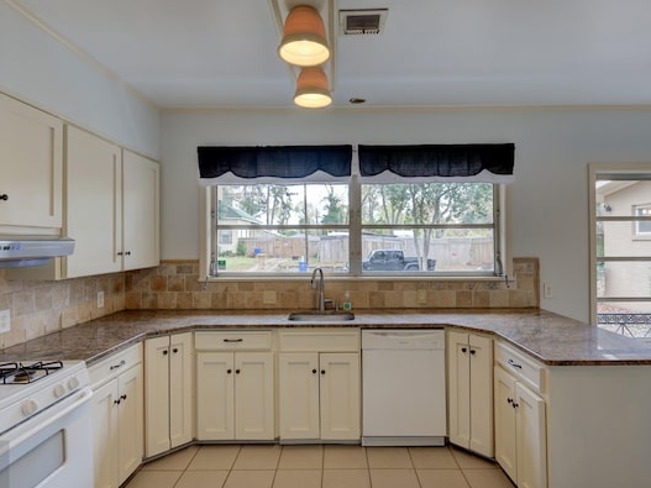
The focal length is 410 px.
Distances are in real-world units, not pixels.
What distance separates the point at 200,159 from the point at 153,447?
2148 mm

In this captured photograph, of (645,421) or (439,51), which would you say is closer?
(645,421)

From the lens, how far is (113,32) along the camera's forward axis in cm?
224

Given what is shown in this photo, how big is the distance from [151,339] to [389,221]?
2045 millimetres

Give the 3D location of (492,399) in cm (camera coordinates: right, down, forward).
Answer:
(108, 101, 263)

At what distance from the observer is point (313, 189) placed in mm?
3534

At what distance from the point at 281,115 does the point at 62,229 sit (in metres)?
1.88

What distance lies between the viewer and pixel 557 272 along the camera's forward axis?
338 centimetres

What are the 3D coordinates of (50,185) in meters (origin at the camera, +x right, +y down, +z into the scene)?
(-1.45, -0.31, 2.18)

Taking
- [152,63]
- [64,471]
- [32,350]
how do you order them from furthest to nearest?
[152,63] > [32,350] > [64,471]

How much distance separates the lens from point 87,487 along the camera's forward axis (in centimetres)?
193

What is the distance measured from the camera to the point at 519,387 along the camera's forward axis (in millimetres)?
2248

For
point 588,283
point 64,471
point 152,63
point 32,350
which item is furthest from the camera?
point 588,283

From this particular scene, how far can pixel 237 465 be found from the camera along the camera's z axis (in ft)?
8.73

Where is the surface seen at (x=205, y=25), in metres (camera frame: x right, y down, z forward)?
(-0.63, -1.16, 2.15)

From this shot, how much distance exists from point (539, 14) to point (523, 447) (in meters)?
2.28

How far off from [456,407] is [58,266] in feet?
8.54

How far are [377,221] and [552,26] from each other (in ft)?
6.09

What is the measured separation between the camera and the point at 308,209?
3539mm

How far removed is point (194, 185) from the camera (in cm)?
349

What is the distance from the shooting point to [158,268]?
11.4ft

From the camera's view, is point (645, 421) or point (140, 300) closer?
point (645, 421)

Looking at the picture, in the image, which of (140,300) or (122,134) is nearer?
(122,134)
